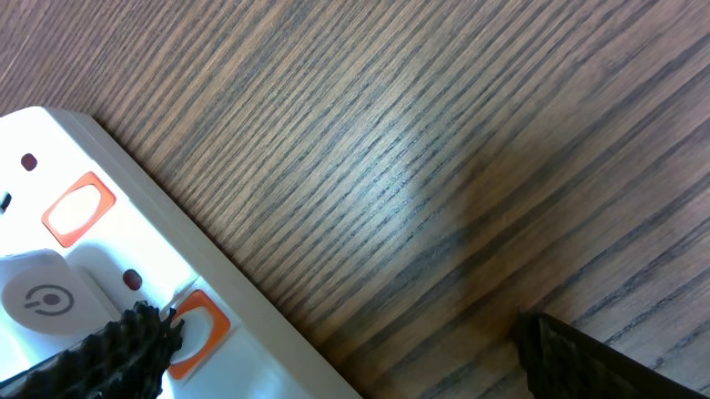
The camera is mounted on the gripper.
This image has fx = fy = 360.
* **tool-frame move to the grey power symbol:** Left 72 millimetres, up 14 millimetres and back 5 millimetres.
